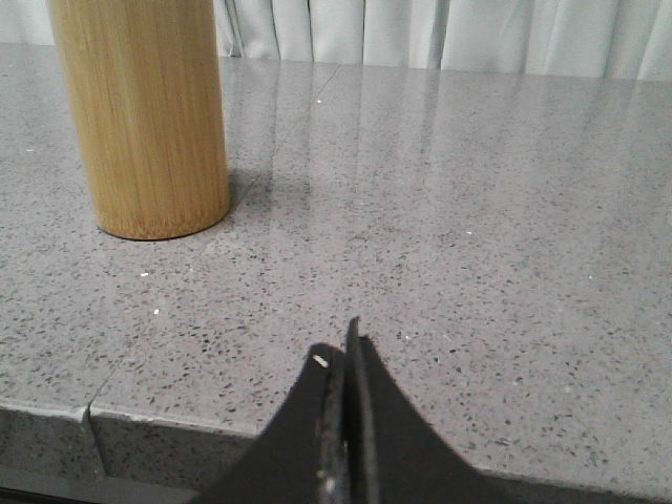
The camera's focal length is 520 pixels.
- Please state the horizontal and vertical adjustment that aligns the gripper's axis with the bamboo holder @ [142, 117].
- The in-plane displacement from the gripper axis to the bamboo holder @ [142, 117] amounts to 10.0 cm left and 3.7 cm up.
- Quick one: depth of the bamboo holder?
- Maybe 26.1 cm.
